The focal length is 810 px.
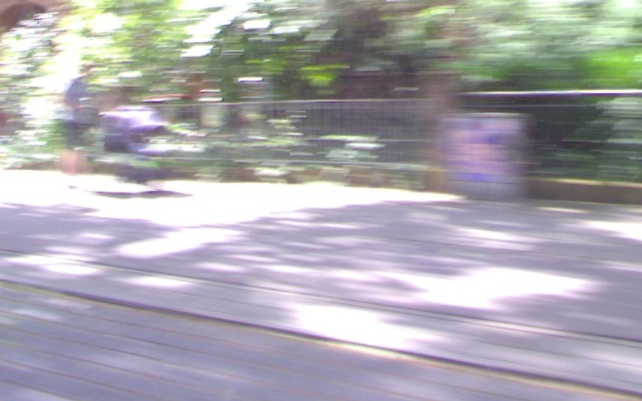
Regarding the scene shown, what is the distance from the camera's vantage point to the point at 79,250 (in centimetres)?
763

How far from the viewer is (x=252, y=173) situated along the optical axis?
1218cm

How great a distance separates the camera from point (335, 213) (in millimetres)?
9368

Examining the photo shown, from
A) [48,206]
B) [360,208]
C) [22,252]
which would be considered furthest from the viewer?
[48,206]

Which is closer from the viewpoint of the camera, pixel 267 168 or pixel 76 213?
pixel 76 213

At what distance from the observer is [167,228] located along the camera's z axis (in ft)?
28.8

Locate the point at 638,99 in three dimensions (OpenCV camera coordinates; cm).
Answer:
(361, -110, 906)

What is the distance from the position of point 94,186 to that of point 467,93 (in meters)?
5.78

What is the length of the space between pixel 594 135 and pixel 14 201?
7.61m

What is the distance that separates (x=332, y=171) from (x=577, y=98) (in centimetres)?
343

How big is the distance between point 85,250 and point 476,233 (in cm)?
371

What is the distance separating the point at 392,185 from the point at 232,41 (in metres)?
4.48

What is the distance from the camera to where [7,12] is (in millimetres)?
24944

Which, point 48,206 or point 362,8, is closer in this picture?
point 48,206

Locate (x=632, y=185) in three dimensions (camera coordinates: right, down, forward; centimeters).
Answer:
(352, -17, 910)

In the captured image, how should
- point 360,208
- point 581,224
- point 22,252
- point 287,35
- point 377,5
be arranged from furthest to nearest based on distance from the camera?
point 287,35
point 377,5
point 360,208
point 581,224
point 22,252

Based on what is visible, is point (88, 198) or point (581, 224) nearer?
point (581, 224)

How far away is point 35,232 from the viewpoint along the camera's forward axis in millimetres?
8657

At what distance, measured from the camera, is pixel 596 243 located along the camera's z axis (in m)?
7.33

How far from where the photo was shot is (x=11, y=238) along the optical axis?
8345 millimetres

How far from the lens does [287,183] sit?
11766 millimetres

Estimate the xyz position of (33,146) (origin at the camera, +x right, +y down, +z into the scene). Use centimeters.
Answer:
(-525, -97, 1506)

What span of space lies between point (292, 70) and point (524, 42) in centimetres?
404
